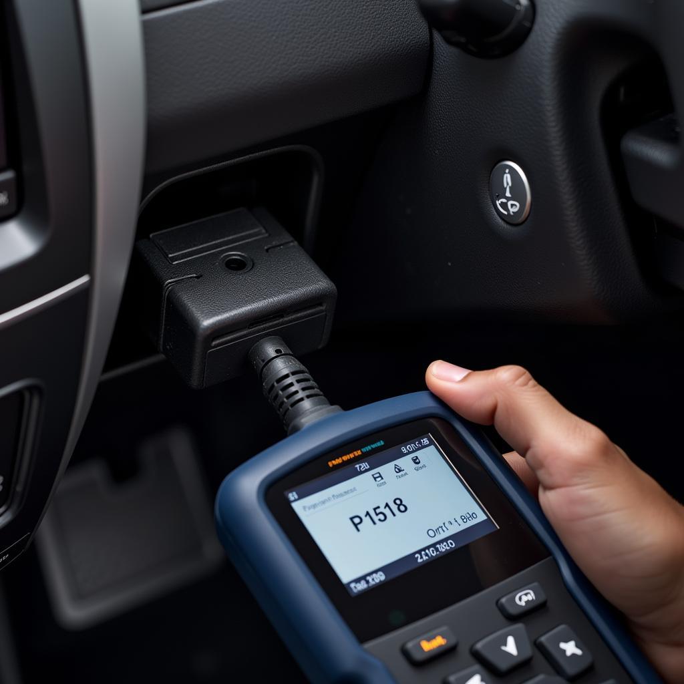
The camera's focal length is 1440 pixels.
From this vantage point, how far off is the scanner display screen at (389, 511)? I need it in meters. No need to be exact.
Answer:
0.45m
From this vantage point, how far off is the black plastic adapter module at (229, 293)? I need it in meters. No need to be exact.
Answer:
0.46m
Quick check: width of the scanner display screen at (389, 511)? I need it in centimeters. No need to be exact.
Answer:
5cm
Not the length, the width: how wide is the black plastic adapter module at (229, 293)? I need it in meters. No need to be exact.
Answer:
0.05m
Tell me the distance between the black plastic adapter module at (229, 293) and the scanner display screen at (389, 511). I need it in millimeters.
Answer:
86mm
